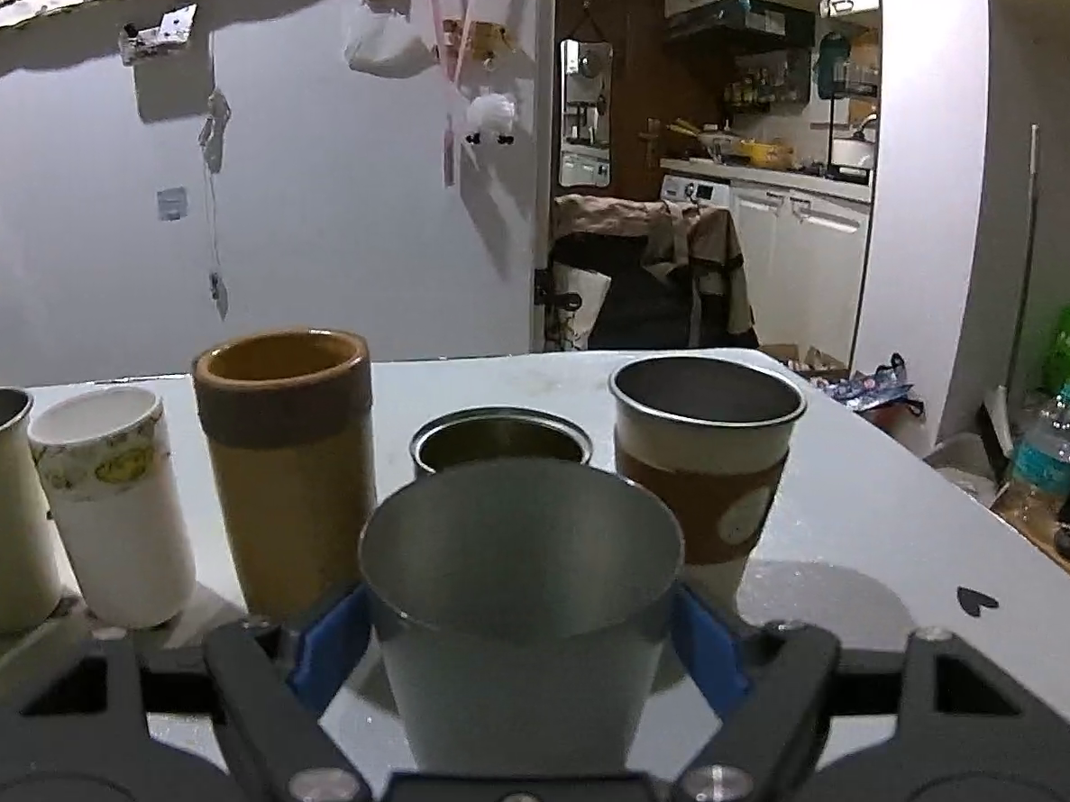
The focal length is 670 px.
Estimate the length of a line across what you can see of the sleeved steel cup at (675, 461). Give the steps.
Real size ≈ 7.0 cm
Endpoints: (614, 440), (776, 496)
Size in the image = √((776 - 614)² + (496 - 440)²) = 171 px
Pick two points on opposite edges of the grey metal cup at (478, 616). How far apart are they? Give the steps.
Real size ≈ 5.6 cm
Endpoints: (371, 616), (672, 616)
Size in the image = 672 - 371 = 301 px
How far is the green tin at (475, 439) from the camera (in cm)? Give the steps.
Real size ≈ 7.3 cm
Endpoints: (411, 444), (585, 431)
Size in the image = √((585 - 411)² + (444 - 431)²) = 174 px
Distance = focal length × real size / size in the image = 670 × 7.3 / 174 = 28.1 cm
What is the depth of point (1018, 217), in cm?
125.4
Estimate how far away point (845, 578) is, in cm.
31.3
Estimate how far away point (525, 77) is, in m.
1.052
